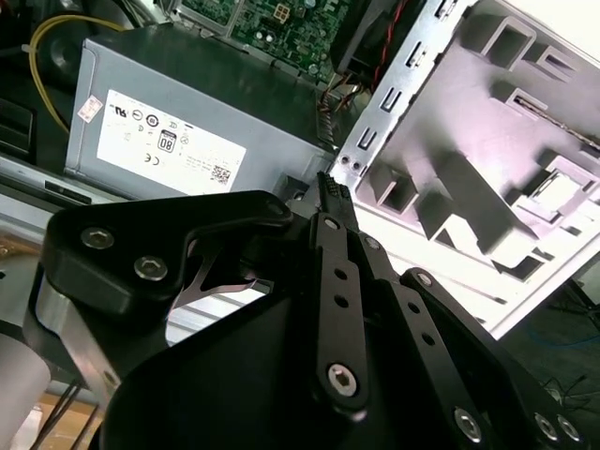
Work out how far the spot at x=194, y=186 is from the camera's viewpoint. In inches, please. Roughly 8.7 inches
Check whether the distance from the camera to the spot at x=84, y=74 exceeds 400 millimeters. No
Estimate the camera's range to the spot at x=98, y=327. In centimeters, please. Roughly 7.2 centimeters
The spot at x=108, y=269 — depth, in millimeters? Roughly 71 millimeters
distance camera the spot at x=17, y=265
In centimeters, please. Roughly 44.6 centimeters
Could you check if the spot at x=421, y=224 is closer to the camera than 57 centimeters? Yes
